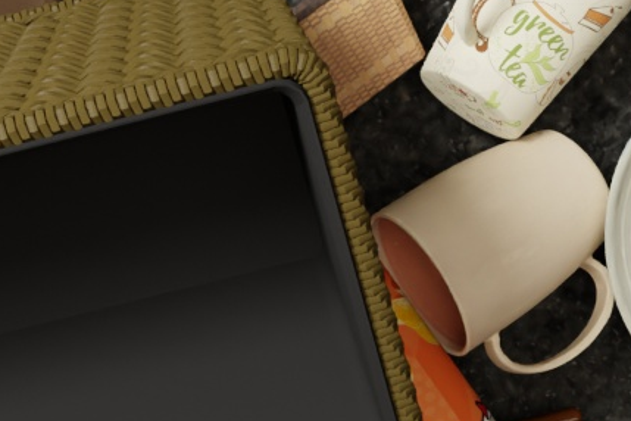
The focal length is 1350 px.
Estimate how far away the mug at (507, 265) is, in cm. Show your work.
Endpoints: (534, 132), (534, 373)
Physical span ≈ 12.0 cm
Span in the image = 373 - 132 = 241 px
Distance = focal length · physical span / span in the image = 1350 · 12.0 / 241 = 67.2 cm
